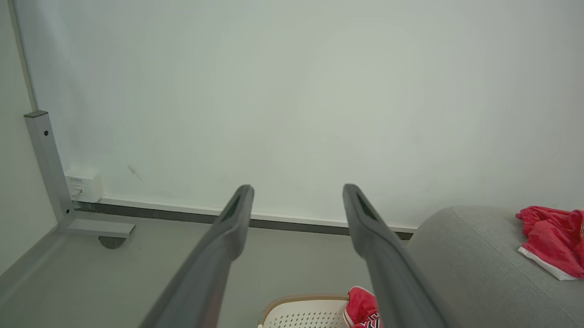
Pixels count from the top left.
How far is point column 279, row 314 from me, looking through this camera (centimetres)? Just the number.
46.7
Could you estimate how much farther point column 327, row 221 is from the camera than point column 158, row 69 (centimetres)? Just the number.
28.1
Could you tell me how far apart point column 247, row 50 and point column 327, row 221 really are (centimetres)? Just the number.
63.2
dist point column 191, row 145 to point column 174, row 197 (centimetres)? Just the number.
20.8
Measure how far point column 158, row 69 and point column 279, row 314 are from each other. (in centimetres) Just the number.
67.2
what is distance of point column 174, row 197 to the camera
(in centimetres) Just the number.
75.2
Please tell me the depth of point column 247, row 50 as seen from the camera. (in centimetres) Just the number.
57.7
